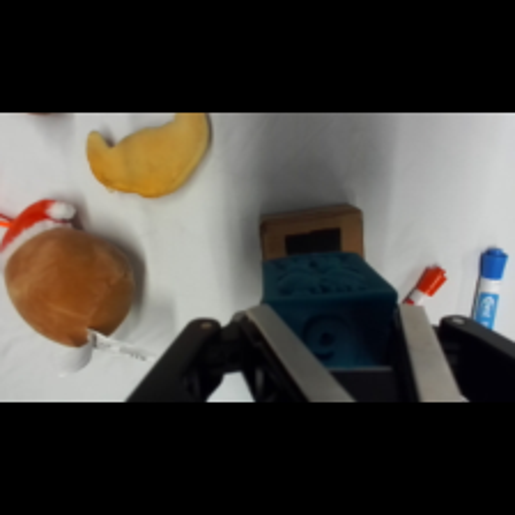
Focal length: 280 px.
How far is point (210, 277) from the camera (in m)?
0.286
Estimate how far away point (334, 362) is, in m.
0.125
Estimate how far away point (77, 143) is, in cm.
25.0
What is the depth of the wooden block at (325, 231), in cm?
23.1
